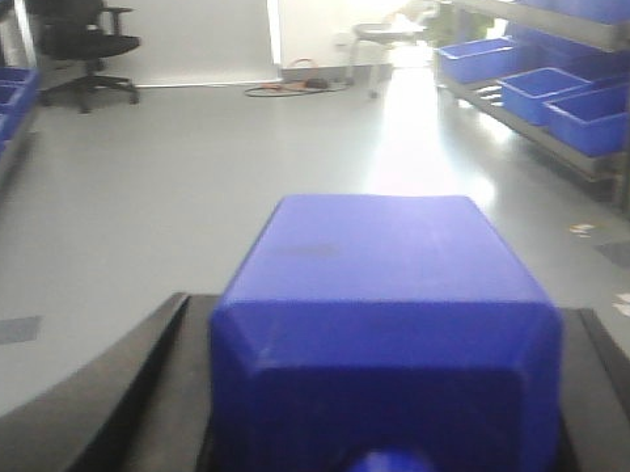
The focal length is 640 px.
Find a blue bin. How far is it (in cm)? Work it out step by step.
Position in the image: (525, 91)
Edges: (503, 107), (590, 83)
Size in pixels = √((590 − 503)² + (107 − 83)²) = 90 px
Actual size ≈ 43.6 cm
Distance from the camera = focal length × actual size ÷ size in pixels = 640 × 43.6 ÷ 90 = 310.0 cm
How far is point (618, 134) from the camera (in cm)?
265.3
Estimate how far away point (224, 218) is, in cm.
270.0
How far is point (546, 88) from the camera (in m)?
3.320
